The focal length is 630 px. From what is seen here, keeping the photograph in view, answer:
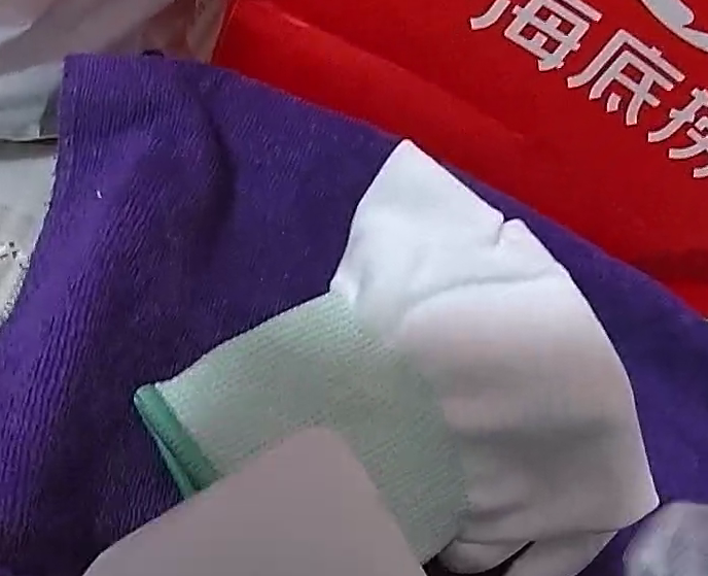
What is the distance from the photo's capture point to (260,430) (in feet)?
0.41

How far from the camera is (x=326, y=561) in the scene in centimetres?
9.2

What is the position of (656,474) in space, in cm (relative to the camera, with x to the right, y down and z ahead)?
(11.5, 6.4, 21.2)

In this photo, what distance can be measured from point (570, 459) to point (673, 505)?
3.72 inches

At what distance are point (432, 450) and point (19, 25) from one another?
0.15 metres

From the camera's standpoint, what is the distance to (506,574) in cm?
15.3

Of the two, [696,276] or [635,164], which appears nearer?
[635,164]

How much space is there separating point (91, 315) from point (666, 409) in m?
0.21

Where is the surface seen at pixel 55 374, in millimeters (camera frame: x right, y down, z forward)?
(-56, 14, 108)

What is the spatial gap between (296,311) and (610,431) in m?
0.08

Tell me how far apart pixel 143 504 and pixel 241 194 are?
0.09 meters

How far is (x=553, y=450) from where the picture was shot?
14.6 centimetres

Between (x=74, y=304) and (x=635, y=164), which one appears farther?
(x=635, y=164)

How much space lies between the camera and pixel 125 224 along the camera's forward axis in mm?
135

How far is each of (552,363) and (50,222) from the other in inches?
4.86

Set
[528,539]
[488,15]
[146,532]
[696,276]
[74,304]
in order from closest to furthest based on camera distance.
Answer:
[146,532] < [74,304] < [528,539] < [488,15] < [696,276]

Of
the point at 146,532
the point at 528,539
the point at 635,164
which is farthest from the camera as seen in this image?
the point at 635,164

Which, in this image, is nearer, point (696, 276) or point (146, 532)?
point (146, 532)

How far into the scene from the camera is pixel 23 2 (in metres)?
0.14

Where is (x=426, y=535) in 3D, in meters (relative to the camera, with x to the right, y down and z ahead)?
(0.017, 0.056, 0.137)

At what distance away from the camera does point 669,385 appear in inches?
9.18

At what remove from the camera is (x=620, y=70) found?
17.2 cm

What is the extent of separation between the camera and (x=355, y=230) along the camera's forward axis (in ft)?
0.52
